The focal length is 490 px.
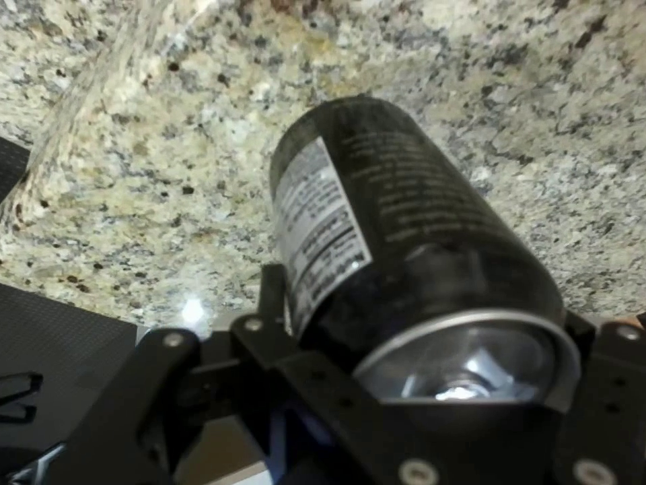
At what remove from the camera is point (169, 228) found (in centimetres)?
27.4

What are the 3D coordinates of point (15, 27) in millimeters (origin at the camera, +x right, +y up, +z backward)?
(-183, 128, -287)

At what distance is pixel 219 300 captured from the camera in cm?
34.0

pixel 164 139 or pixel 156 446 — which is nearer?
pixel 156 446

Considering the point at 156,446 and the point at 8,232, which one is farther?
the point at 8,232

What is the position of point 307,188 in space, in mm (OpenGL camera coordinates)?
(-5, 17, -151)

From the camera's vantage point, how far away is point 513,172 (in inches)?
11.55

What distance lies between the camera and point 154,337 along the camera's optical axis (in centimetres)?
11.0

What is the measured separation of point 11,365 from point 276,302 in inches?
99.52

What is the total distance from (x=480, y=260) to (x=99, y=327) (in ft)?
7.370

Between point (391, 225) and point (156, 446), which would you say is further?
point (391, 225)

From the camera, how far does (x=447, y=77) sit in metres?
0.232

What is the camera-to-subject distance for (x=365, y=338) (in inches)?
4.31

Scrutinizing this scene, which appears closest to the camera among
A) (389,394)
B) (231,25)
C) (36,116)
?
(389,394)

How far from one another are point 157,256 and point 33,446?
3249 millimetres

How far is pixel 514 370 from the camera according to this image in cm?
11.5

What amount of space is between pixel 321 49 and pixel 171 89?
6.6 cm

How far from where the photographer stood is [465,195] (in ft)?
0.454

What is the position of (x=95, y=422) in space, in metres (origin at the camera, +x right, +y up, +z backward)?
(-0.040, -0.032, -0.085)

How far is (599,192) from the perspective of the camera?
0.326 m

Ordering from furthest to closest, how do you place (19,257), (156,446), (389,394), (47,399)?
(47,399) → (19,257) → (389,394) → (156,446)

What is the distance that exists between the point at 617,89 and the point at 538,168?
55 millimetres

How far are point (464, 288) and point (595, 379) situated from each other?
2.9 cm
